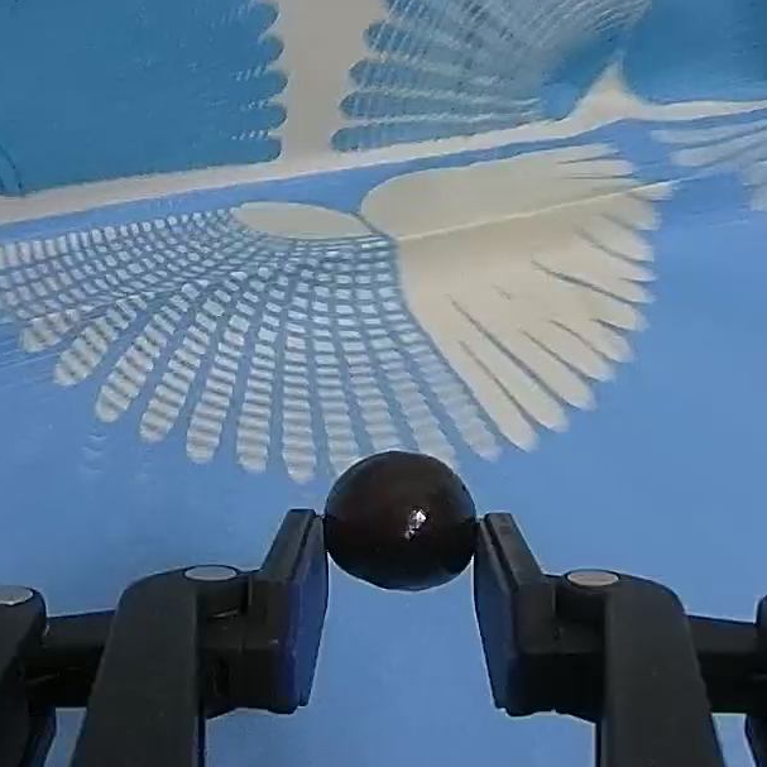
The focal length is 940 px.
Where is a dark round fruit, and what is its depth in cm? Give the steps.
Position in the image: (397, 522)
Opposite edges: (401, 451), (401, 590)
Span in the image = 590 - 451 = 139 px
True span ≈ 2.2 cm
Depth = focal length × true span / span in the image = 940 × 2.2 / 139 = 14.9 cm
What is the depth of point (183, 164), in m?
0.349
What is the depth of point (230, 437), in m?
0.291
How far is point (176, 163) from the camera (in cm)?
34.8
